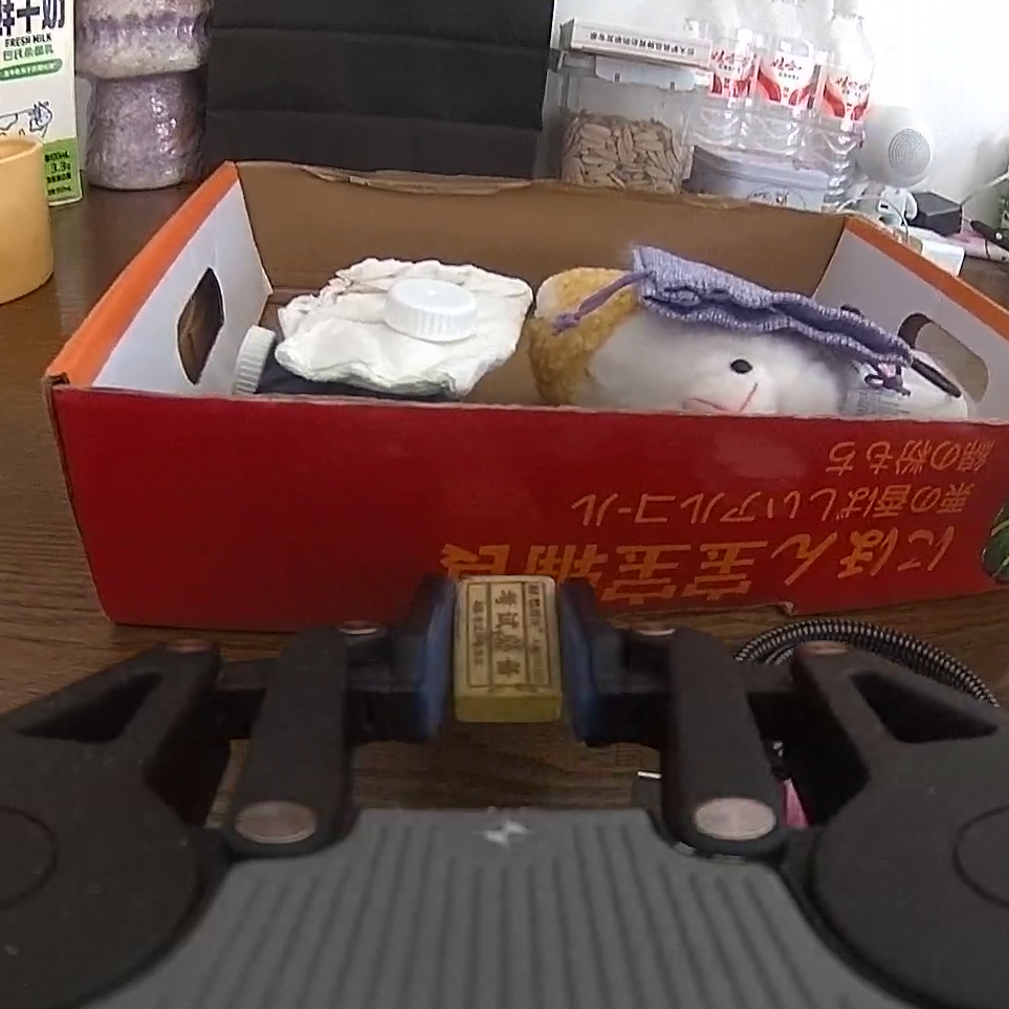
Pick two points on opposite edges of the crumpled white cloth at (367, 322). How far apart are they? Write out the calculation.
True size ≈ 8.1 cm
Opposite edges: (278, 312), (519, 341)
Size in the image = √((519 − 278)² + (341 − 312)²) = 243 px
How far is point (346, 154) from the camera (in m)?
0.550
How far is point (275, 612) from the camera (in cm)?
18.1
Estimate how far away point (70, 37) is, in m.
0.452
